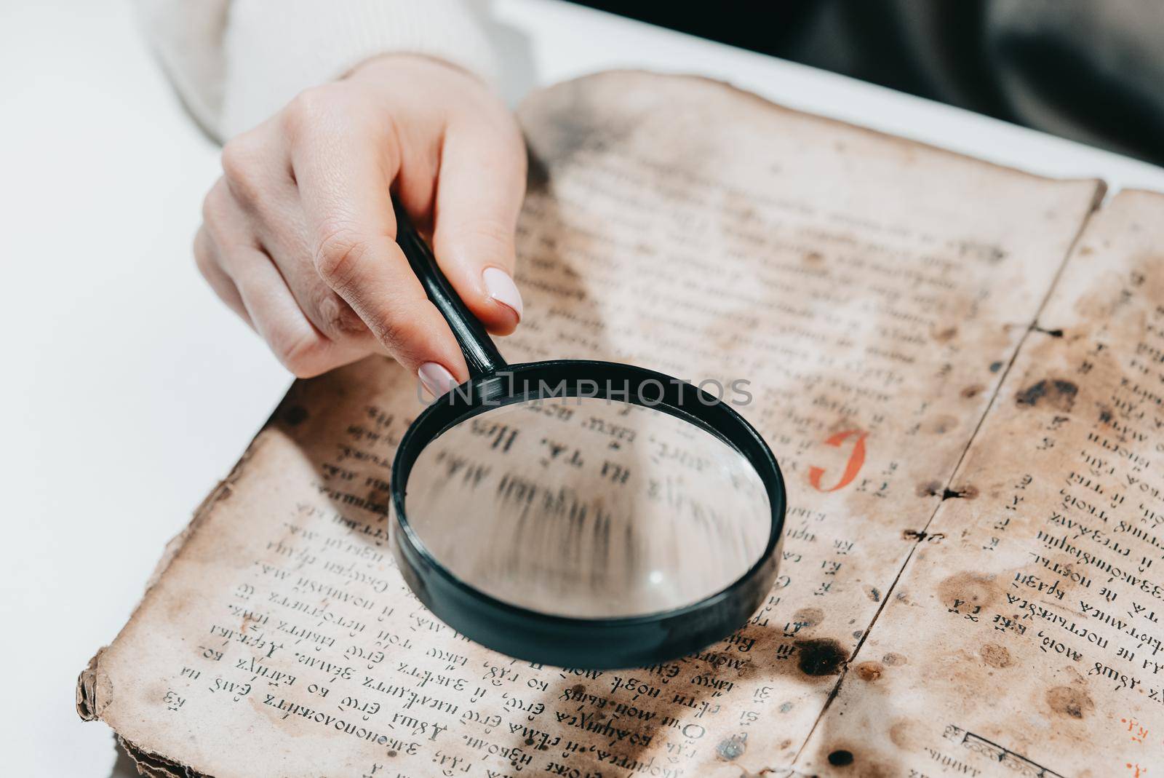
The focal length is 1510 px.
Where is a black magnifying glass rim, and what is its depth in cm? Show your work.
Location: (573, 629)
Edges: (395, 496), (779, 556)
Span in pixels = sqrt((779 - 395)**2 + (556 - 496)**2) = 389 px
Physical span ~ 9.0 cm
Depth = focal length * physical span / span in pixels = 1510 * 9.0 / 389 = 34.9 cm
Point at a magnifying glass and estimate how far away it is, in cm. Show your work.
Location: (580, 506)
Edges: (412, 425), (765, 597)
Span in pixels = sqrt((765 - 412)**2 + (597 - 425)**2) = 393 px
Physical span ~ 9.9 cm
Depth = focal length * physical span / span in pixels = 1510 * 9.9 / 393 = 38.0 cm
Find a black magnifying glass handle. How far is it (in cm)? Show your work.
Location: (448, 300)
Edges: (393, 198), (490, 372)
Span in pixels = sqrt((490 - 393)**2 + (372 - 198)**2) = 199 px
Physical span ~ 5.5 cm
Depth = focal length * physical span / span in pixels = 1510 * 5.5 / 199 = 41.7 cm
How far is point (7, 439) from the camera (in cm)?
47.4
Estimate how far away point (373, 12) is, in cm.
52.9
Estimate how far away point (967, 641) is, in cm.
40.1
